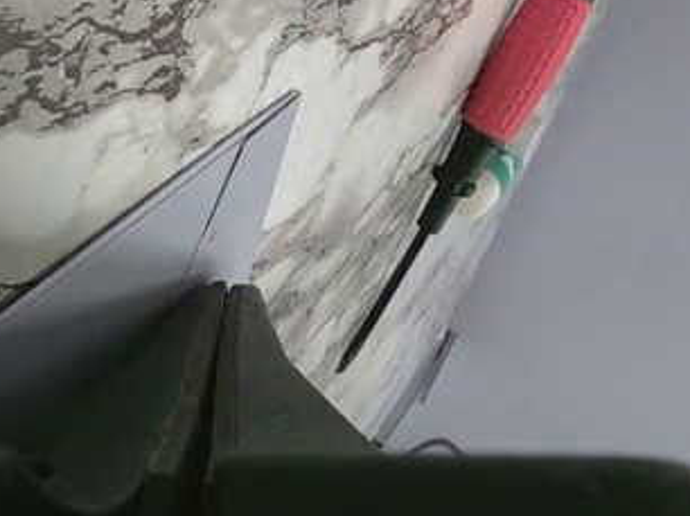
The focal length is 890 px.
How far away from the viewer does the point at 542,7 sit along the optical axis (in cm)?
28.8

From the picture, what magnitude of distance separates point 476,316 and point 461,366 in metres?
0.061

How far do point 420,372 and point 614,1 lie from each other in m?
0.376

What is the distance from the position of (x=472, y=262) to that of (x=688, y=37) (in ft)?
0.862

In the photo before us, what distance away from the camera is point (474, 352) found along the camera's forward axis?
93.2 cm

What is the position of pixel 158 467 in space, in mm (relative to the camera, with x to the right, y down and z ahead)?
(-16, 18, 75)

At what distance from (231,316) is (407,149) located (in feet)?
0.452

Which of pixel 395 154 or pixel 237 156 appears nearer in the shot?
pixel 237 156

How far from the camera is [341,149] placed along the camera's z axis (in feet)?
0.617

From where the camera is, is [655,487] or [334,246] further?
[334,246]

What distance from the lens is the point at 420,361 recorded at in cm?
76.7

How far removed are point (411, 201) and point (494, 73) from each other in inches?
2.04

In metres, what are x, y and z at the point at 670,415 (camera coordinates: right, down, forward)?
(0.306, 0.147, 0.879)

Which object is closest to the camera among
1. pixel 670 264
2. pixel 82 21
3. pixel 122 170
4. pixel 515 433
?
pixel 82 21

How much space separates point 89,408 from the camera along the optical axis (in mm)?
92

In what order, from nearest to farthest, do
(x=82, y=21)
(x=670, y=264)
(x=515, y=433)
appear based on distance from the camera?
(x=82, y=21), (x=670, y=264), (x=515, y=433)

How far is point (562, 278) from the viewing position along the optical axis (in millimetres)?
872

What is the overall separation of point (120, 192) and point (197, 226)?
2.8 cm

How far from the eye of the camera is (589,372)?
2.937ft

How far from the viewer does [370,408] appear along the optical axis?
0.559 m

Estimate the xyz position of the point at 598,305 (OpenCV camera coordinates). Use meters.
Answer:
(0.238, 0.043, 0.869)

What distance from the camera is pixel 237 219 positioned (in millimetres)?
147

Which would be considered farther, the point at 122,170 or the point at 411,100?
the point at 411,100
